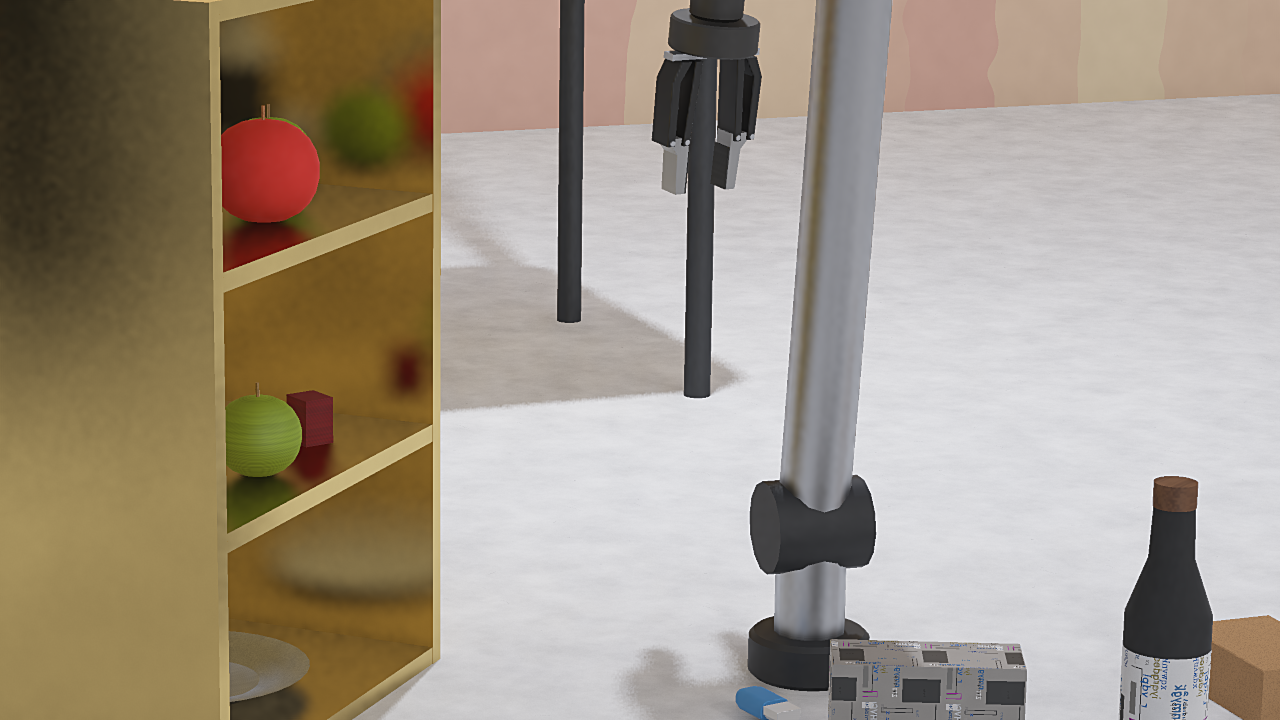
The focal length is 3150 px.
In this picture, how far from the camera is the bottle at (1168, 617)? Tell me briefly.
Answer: Around 2.12 metres.
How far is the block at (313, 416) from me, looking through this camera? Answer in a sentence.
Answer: It's about 2.33 metres away.
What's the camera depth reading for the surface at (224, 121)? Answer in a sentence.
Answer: Its depth is about 2.42 metres.
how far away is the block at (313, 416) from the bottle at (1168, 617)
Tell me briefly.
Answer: ~0.65 metres
